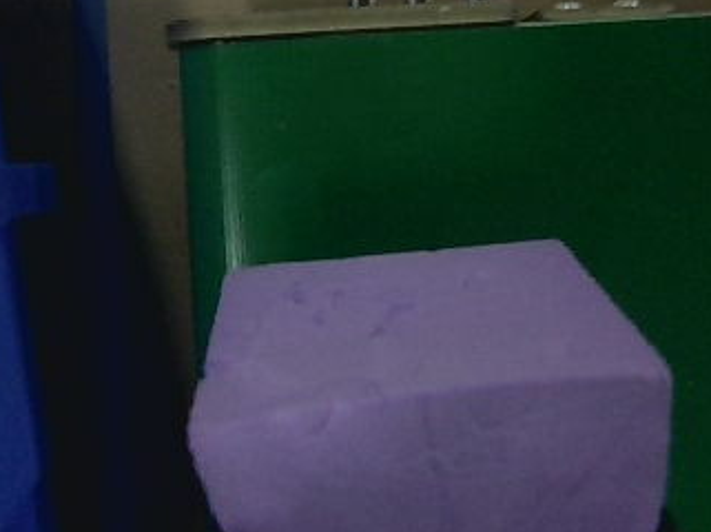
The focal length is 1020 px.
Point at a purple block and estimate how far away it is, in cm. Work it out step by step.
Location: (428, 433)
Edges: (200, 471), (665, 471)
Apparent size = 665 - 200 = 465 px
True size ≈ 6.1 cm
Distance from the camera = focal length · true size / apparent size = 1020 · 6.1 / 465 = 13.4 cm
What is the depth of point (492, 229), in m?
0.237
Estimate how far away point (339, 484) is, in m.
0.135
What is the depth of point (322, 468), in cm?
13.4
